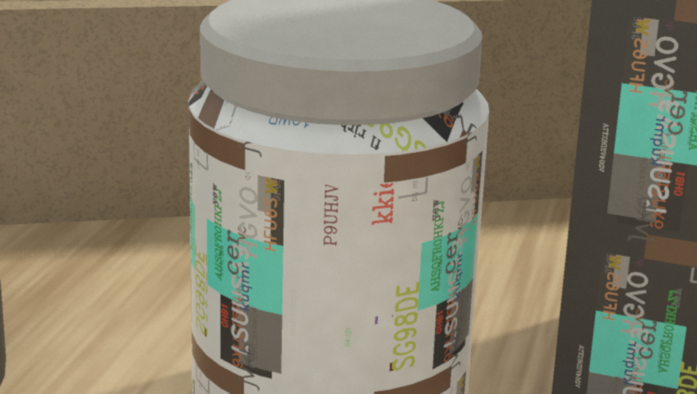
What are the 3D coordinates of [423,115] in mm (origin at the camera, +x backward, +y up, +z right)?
(-311, 18, 17)

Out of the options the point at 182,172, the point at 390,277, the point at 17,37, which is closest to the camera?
the point at 390,277

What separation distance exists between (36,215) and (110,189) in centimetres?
2.6

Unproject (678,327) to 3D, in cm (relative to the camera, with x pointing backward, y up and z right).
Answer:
(-35.0, -3.3, 8.3)

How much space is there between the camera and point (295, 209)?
12.21 inches

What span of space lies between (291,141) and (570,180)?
0.734 feet

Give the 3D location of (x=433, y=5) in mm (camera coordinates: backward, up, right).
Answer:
(-345, 47, 21)

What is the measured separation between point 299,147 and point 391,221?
0.027 meters

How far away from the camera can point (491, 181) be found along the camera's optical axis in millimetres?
503

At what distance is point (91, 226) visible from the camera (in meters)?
0.475

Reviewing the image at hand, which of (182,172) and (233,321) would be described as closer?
(233,321)

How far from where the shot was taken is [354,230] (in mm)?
311

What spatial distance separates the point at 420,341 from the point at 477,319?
94 mm

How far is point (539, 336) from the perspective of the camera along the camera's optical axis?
0.412 metres

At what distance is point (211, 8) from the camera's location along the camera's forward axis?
458 mm

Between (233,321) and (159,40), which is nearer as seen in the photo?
(233,321)

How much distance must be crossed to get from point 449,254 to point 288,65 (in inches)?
2.40

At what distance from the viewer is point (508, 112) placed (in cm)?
49.3

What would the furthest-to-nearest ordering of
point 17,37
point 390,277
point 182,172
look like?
point 182,172 > point 17,37 > point 390,277

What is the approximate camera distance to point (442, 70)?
308 mm

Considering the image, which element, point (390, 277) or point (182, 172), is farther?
point (182, 172)

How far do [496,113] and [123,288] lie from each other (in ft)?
0.485

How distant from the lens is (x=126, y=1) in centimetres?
45.9
